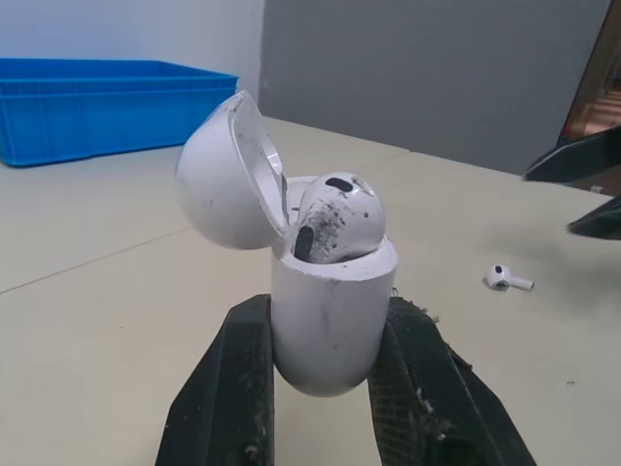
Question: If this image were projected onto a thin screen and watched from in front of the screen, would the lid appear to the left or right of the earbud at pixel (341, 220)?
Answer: Left.

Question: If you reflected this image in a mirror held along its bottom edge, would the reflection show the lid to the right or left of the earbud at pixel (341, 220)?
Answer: Left.

